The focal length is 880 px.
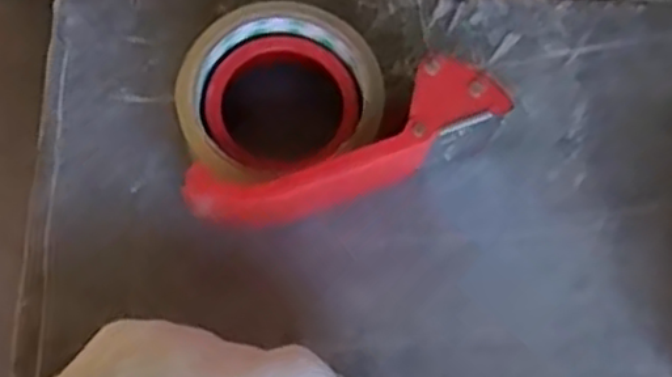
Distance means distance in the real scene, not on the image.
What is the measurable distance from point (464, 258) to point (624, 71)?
5.19 inches

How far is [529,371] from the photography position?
16.27 inches

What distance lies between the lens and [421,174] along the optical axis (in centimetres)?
43.2

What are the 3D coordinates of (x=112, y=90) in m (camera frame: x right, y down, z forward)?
(-0.112, -0.049, 0.438)

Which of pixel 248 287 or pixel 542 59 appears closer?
pixel 248 287

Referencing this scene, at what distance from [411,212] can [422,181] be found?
1.7 cm

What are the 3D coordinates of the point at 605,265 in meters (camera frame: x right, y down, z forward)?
(0.128, 0.037, 0.428)

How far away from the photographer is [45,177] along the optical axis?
425 millimetres

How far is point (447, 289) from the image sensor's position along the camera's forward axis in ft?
1.377

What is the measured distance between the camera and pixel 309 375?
0.367 m

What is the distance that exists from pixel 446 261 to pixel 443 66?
0.308ft

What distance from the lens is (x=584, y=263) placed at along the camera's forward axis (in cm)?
42.7

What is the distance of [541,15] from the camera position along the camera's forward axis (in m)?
0.467

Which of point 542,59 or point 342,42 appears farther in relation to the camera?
point 542,59

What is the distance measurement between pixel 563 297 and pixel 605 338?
26 mm

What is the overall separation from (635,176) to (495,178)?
70mm

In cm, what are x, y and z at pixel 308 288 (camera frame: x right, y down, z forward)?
(-1.3, 4.7, 41.4)

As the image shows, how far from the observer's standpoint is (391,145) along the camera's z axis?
0.374 m

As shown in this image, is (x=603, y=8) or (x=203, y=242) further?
(x=603, y=8)

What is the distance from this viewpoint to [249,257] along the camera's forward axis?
41.4cm

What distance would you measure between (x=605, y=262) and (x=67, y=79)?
0.278 meters
